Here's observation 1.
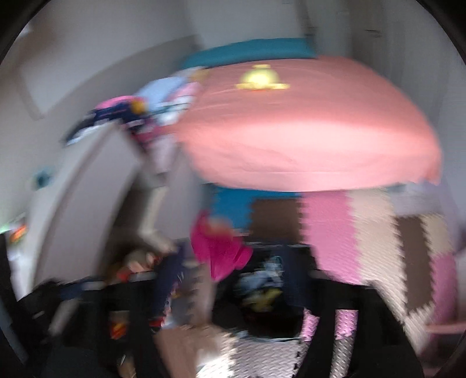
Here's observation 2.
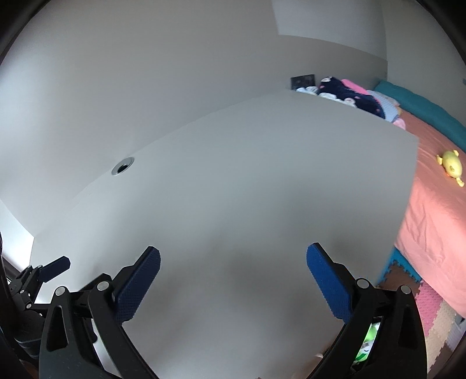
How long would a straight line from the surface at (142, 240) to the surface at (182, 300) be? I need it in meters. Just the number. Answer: 0.10
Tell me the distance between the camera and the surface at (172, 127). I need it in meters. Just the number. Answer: 0.42
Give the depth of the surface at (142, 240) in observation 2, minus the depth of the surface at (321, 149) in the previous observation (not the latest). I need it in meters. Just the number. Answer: -0.49
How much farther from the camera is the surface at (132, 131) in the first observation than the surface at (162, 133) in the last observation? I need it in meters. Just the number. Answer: 0.24
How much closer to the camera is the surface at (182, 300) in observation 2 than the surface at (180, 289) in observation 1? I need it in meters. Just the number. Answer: 0.64
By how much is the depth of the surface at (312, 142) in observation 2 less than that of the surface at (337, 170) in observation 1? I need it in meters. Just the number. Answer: 0.48
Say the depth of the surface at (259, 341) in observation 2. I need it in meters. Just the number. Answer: 0.11
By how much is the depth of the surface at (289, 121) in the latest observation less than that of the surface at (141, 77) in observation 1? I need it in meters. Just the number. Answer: 0.68
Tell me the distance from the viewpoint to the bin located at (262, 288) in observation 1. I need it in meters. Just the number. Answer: 0.68
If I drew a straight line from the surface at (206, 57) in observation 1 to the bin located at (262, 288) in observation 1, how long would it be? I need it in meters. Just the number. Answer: 1.97
